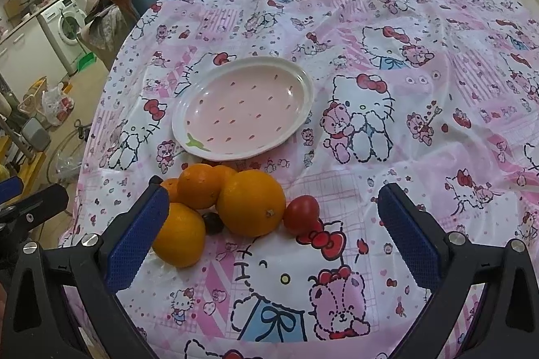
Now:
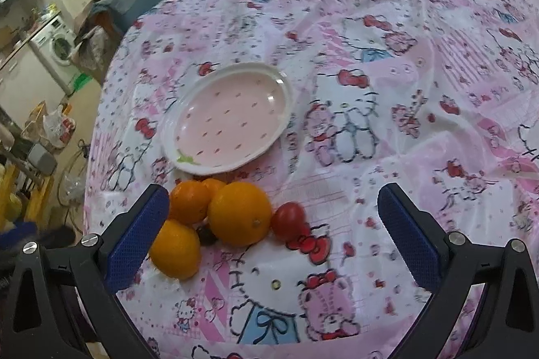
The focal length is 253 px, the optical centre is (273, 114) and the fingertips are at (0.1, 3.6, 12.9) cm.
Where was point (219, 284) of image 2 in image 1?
[222, 275]
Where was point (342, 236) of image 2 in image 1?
[355, 233]
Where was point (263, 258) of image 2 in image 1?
[271, 251]
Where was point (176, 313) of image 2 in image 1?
[171, 303]
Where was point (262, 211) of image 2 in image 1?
[276, 202]
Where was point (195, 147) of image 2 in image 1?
[205, 134]
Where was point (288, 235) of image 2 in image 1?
[300, 229]
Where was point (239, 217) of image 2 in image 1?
[252, 206]
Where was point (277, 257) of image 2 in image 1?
[287, 251]
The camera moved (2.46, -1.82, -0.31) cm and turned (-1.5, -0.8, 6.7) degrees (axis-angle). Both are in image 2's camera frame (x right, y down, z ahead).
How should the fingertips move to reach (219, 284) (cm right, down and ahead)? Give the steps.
In image 1: (222, 275)
Lens distortion: too large to triangulate
Depth by eye ≈ 19.5 cm
Right of the camera ≈ -5.1 cm
Down from the camera ≈ 16.0 cm
From the fingertips = (right, down, depth) - fingertips = (-5.1, 16.0, 19.5) - (0.1, 3.6, 12.9) = (-5.2, 12.4, 6.6) cm
Between the fingers? no
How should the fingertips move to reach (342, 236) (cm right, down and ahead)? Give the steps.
In image 1: (355, 233)
Lens distortion: too large to triangulate
Depth by eye ≈ 19.6 cm
Right of the camera ≈ 6.0 cm
Down from the camera ≈ 10.6 cm
From the fingertips = (right, down, depth) - fingertips = (6.0, 10.6, 19.6) - (0.1, 3.6, 12.9) = (5.9, 7.0, 6.7) cm
Between the fingers? no
